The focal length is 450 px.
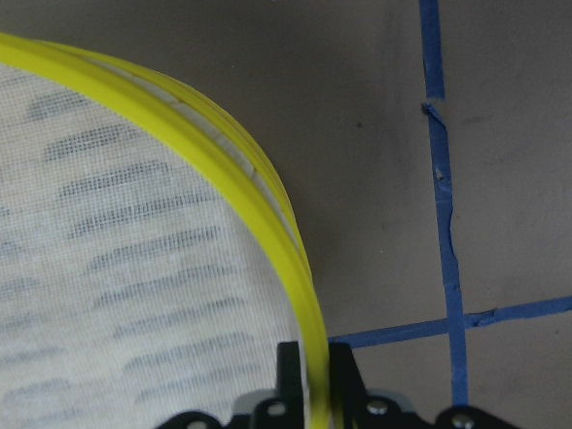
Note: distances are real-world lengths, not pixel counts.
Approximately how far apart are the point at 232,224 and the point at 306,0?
138mm

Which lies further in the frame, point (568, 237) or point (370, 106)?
point (568, 237)

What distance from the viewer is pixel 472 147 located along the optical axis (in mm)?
253

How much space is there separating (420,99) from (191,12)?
5.09 inches

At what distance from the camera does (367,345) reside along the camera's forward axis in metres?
0.276

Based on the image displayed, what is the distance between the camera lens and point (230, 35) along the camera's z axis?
233 millimetres

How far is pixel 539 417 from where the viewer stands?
295 mm

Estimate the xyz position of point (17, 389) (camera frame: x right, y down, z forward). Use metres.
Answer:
(-0.103, 0.067, 0.173)

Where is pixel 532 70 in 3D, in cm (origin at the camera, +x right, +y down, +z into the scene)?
(13.4, -7.8, 24.5)

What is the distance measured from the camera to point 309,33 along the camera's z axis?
0.770ft

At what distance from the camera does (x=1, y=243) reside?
0.160 m

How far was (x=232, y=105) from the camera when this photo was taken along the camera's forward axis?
24.0 cm

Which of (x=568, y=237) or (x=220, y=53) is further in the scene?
(x=568, y=237)

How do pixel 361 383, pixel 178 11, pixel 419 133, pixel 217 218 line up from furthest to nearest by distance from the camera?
1. pixel 419 133
2. pixel 178 11
3. pixel 217 218
4. pixel 361 383

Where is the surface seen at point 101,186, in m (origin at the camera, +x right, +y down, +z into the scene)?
(-0.065, -0.010, 0.158)

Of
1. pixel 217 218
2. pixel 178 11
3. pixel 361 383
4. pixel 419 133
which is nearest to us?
pixel 361 383

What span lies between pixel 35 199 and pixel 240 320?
85 millimetres

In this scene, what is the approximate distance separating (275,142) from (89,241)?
11.7 cm

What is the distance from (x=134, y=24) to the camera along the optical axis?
229 millimetres

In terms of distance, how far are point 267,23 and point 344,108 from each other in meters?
0.060

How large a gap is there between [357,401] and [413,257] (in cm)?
15.9

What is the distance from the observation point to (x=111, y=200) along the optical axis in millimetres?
159

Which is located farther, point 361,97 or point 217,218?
point 361,97
